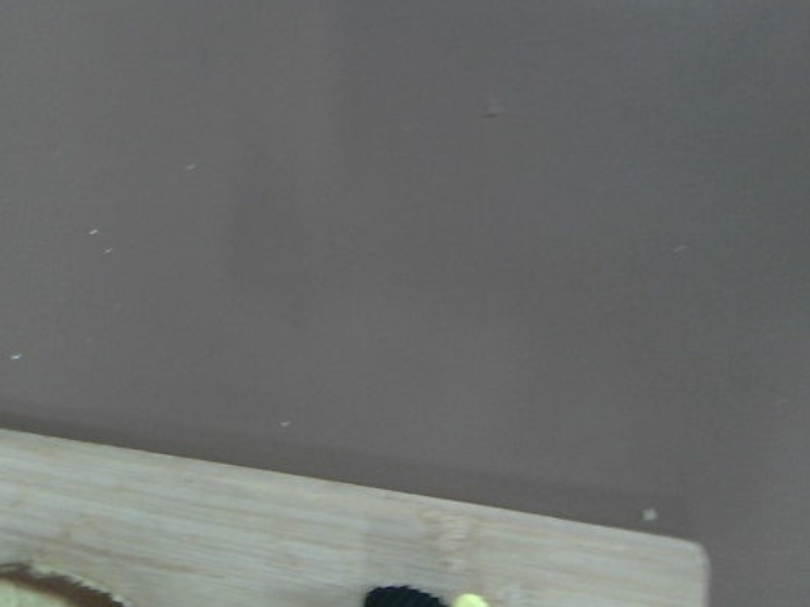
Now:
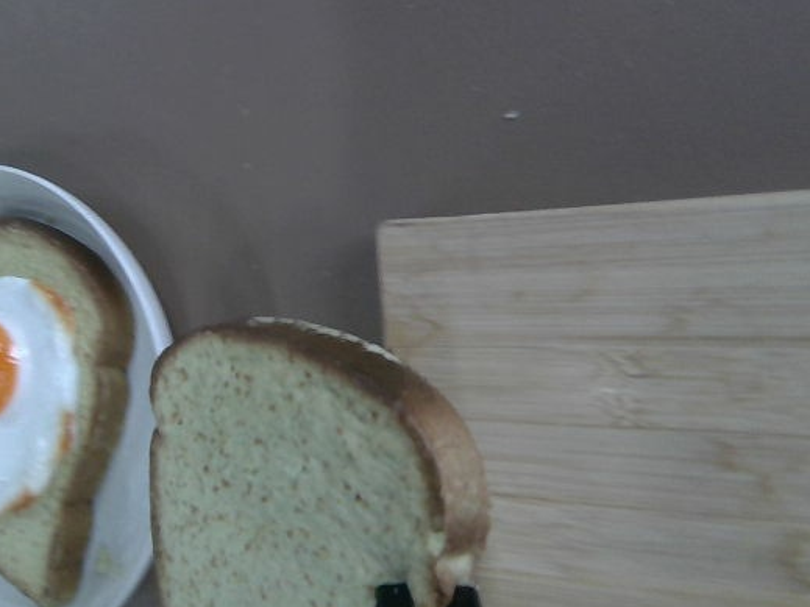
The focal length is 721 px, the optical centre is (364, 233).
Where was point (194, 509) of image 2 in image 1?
out of view
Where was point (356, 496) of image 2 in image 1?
out of view
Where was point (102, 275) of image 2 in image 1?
out of view
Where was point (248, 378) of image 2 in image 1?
out of view
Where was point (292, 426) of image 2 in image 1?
out of view
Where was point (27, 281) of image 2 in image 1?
out of view
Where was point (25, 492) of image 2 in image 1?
out of view
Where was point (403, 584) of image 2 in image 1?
out of view
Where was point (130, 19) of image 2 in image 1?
out of view
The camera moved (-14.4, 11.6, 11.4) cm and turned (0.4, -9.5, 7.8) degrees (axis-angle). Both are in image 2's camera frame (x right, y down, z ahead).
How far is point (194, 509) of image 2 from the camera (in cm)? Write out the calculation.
In image 1: out of view, so can't triangulate
Estimated depth ≈ 17.7 cm
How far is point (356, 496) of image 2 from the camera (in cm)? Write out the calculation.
In image 1: out of view, so can't triangulate
Estimated depth ≈ 14.9 cm
